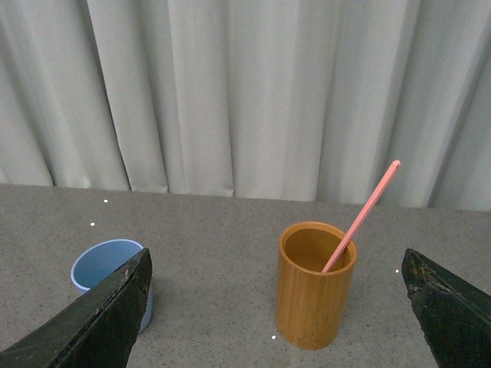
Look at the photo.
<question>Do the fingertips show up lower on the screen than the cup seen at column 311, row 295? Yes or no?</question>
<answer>No.</answer>
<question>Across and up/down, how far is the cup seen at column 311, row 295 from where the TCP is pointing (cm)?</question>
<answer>It needs 5.8 centimetres to the right and 18.2 centimetres down.</answer>
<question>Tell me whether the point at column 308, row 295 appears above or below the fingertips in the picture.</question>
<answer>In the picture, the point at column 308, row 295 is below the fingertips.</answer>
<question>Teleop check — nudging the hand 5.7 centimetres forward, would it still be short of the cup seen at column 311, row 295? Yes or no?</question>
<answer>Yes.</answer>
